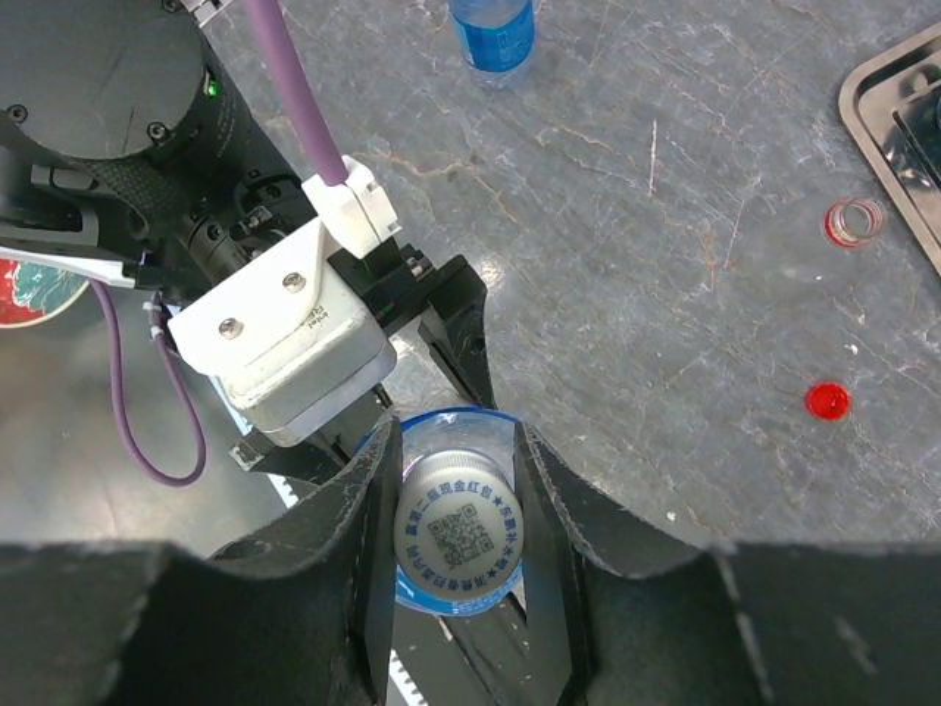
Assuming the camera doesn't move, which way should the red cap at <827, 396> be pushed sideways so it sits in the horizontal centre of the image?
Left
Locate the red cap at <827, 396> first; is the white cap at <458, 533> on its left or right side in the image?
Left
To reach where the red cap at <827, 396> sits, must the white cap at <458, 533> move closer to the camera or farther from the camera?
Farther
